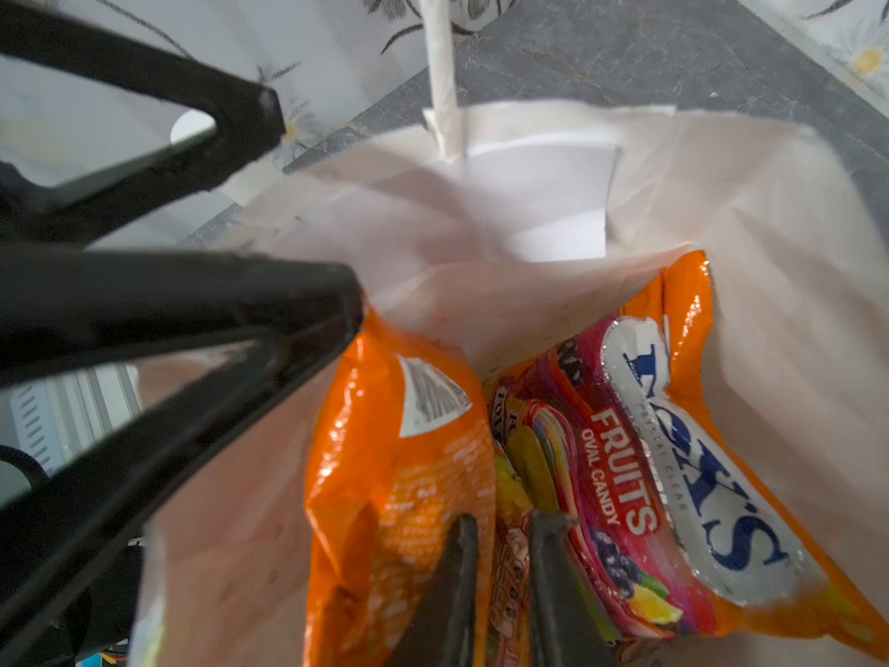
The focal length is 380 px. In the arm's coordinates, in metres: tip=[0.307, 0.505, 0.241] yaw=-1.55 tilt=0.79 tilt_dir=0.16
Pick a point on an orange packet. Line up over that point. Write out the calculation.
Orange packet: pixel (403, 463)
Spot straight below the gripper: (499, 530)
Gap right in the picture ≈ -0.019 m
Gap up in the picture ≈ 0.016 m
Picture right, in the arm's axes = (cos(yaw), sin(yaw)) = (cos(-1.55), sin(-1.55)) = (0.021, -1.000)
Picture up, in the arm's axes = (-sin(yaw), cos(yaw)) = (1.000, 0.021)
Move = gap right × picture right + gap up × picture up = -0.019 × (0.021, -1.000) + 0.016 × (1.000, 0.021) = (0.016, 0.019) m
New position = tip + move = (0.307, 0.505) + (0.016, 0.019) = (0.323, 0.524) m
Length of the move = √(0.016² + 0.019²) = 0.025 m
Already lined up (within 0.02 m)? 0.025 ≥ 0.02, so no
